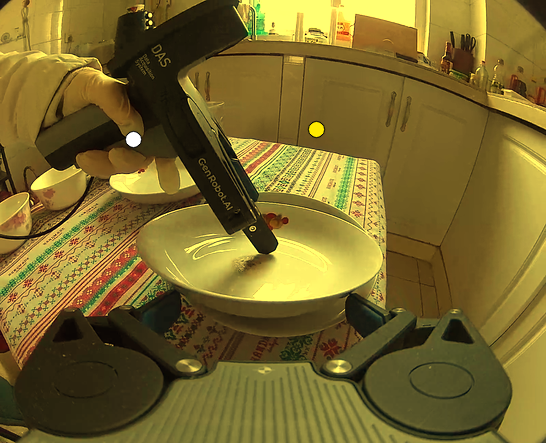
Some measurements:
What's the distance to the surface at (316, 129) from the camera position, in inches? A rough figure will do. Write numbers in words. thirty-seven inches
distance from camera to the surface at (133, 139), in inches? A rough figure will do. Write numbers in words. six inches
